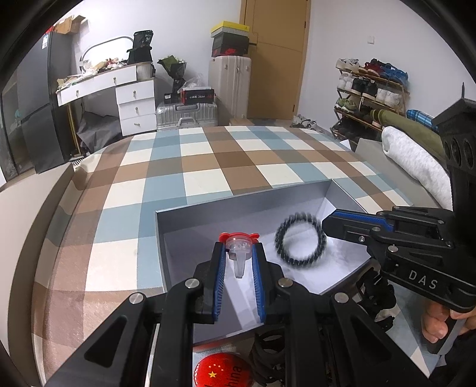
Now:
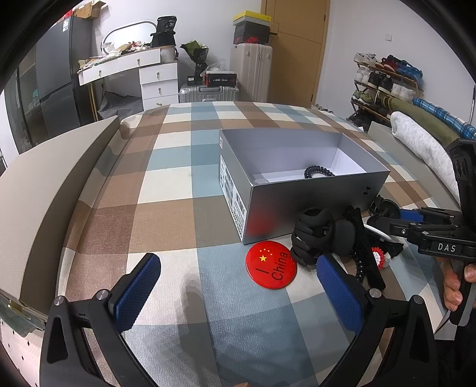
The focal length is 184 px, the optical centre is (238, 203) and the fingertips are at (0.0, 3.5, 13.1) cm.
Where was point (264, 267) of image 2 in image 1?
[214, 384]
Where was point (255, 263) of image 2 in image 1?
[203, 381]
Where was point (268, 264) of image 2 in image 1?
[218, 380]
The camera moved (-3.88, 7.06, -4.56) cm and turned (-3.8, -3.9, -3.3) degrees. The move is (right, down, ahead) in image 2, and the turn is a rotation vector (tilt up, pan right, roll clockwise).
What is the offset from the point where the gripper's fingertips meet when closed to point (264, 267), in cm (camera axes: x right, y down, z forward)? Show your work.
Same point in image 1: (214, 384)
Lens distortion: too large to triangulate
Depth by eye ≈ 13.5 cm
Right of the camera ≈ 2.1 cm
Down from the camera ≈ 5.0 cm
From the fingertips = (right, down, depth) - fingertips = (2.1, 5.0, 13.5) - (0.0, 3.5, 13.1) = (2.1, 1.5, 0.4) cm
Between the fingers? maybe
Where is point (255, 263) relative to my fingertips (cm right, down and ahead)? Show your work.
Same point in image 1: (203, 381)
Lens distortion: too large to triangulate
Depth by eye ≈ 13.7 cm
Right of the camera ≈ 1.3 cm
Down from the camera ≈ 4.7 cm
From the fingertips = (right, down, depth) - fingertips = (1.3, 4.7, 13.7) - (0.0, 3.5, 13.1) = (1.3, 1.2, 0.6) cm
Between the fingers? maybe
